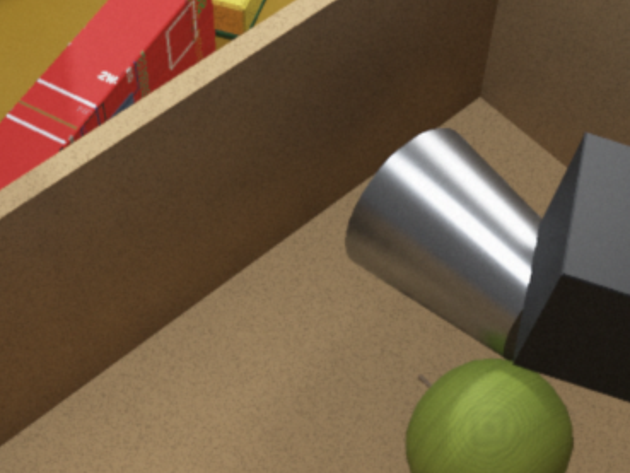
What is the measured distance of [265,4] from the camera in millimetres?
841

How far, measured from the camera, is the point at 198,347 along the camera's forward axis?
2.289 feet

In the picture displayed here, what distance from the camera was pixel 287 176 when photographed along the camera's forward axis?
69.1 centimetres

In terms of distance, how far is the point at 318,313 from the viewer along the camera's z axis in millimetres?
711

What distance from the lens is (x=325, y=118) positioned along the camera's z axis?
678 millimetres

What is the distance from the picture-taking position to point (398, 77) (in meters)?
0.71

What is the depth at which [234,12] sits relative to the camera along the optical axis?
31.49 inches
